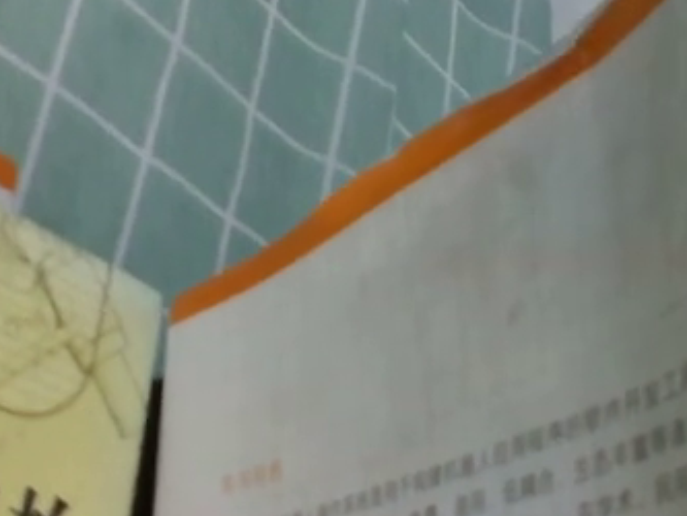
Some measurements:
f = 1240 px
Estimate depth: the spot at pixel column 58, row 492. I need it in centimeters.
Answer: about 26.6 cm
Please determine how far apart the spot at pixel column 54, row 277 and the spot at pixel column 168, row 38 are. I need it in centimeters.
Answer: about 13.2 cm
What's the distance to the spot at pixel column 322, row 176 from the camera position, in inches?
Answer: about 17.1 in
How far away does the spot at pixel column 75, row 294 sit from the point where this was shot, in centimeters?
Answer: about 28.7 cm
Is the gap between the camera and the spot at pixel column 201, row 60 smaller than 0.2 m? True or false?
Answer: false
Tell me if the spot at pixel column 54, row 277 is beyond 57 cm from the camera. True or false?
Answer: false
